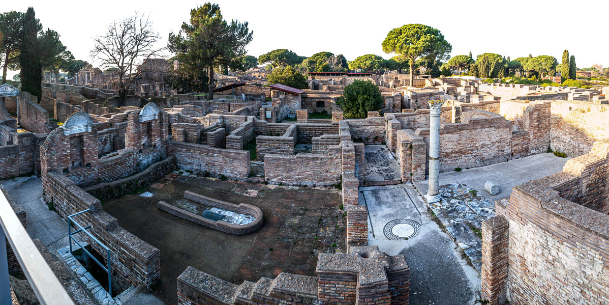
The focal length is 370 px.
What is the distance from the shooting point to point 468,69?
76.4 m

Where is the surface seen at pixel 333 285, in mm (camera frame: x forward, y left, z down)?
(5048, -395, 1833)

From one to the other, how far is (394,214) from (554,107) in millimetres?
9972

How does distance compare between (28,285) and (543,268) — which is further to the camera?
(543,268)

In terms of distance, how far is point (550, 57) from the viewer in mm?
72678

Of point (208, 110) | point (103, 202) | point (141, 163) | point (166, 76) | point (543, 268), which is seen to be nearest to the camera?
point (543, 268)

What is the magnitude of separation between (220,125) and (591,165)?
1224 centimetres

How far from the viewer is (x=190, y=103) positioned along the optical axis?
80.4 feet

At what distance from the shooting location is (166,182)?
11336 millimetres

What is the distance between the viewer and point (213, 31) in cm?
2984

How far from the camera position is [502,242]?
5.94 metres

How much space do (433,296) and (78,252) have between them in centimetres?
694

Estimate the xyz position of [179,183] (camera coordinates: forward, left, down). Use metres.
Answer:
(11.31, 3.85, 0.96)

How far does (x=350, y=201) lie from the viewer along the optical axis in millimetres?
9392

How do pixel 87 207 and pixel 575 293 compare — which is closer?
pixel 575 293

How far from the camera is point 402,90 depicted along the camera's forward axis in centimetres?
3287

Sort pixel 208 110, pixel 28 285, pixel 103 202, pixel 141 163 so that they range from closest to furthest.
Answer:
pixel 28 285 < pixel 103 202 < pixel 141 163 < pixel 208 110

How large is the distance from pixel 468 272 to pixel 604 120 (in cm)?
1049

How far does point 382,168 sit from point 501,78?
5895cm

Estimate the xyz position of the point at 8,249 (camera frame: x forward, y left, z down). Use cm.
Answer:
(550, 444, 146)

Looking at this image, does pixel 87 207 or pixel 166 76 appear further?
pixel 166 76

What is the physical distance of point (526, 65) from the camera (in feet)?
255

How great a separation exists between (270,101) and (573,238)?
27.3 m
